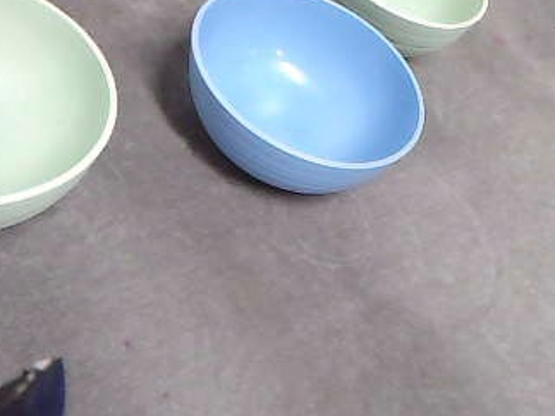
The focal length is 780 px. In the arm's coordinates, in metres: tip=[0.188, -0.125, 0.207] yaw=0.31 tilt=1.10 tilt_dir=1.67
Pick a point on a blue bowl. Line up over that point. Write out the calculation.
Blue bowl: at (311, 104)
Spot straight below the gripper: below the picture
Offset right in the picture ≈ 0.064 m
Offset up in the picture ≈ 0.306 m
Picture right, in the arm's axes = (cos(yaw), sin(yaw)) = (cos(0.31), sin(0.31)) = (0.952, 0.305)
Picture up, in the arm's axes = (-sin(yaw), cos(yaw)) = (-0.305, 0.952)
Move = offset right · picture right + offset up · picture up = 0.064 · (0.952, 0.305) + 0.306 · (-0.305, 0.952) = (-0.032, 0.311) m
Target = tip + move = (0.188, -0.125) + (-0.032, 0.311) = (0.156, 0.186) m
Distance to move = √((-0.032)² + 0.311²) = 0.313 m
Lined up before the move (within 0.02 m)? 0.313 ≥ 0.02, so no
